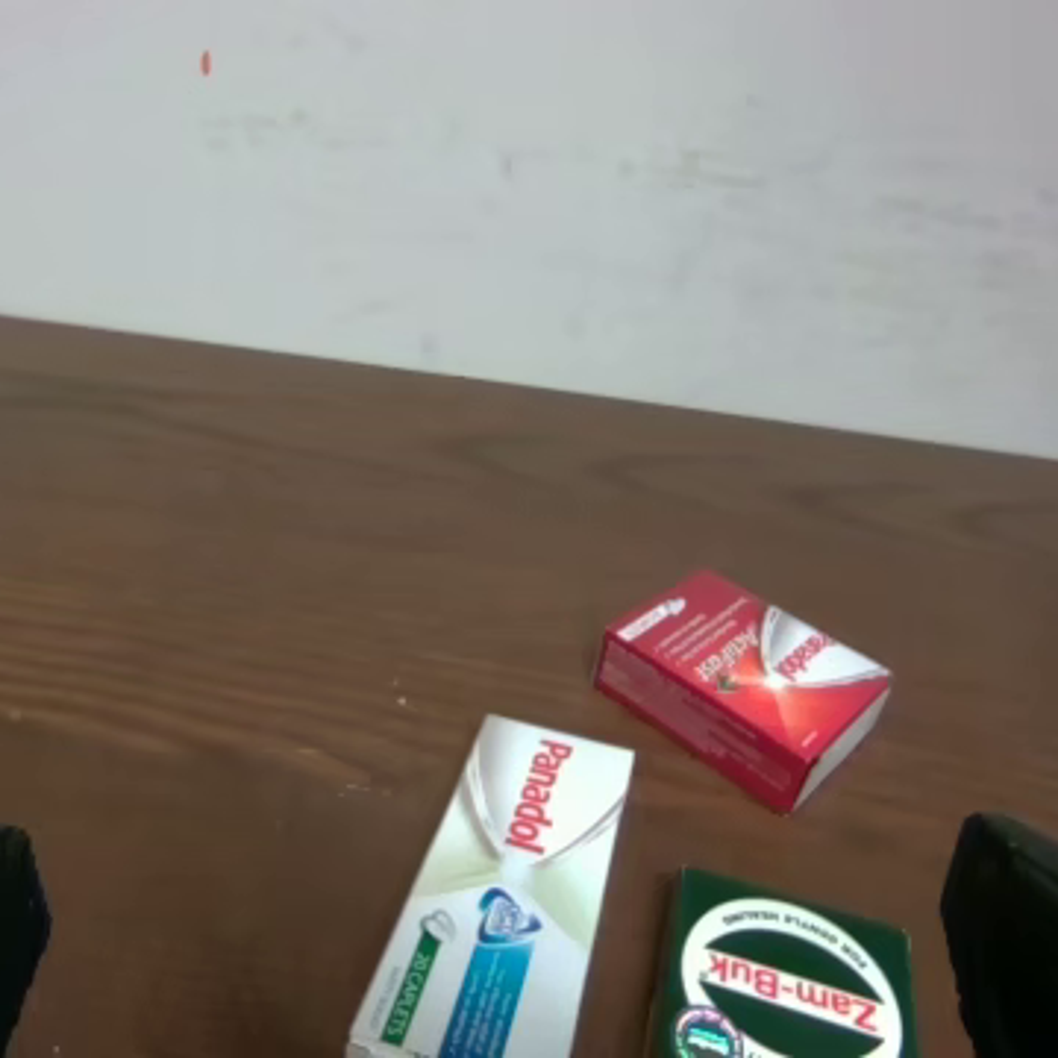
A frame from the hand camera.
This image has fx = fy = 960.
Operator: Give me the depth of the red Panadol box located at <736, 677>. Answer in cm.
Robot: About 34.1 cm.
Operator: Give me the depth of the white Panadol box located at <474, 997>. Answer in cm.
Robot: About 23.1 cm.
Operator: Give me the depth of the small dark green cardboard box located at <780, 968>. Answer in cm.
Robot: About 24.9 cm.
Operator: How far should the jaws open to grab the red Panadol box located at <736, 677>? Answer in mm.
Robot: About 88 mm across.
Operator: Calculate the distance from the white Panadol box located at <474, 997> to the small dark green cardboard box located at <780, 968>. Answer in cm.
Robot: Just about 8.2 cm.
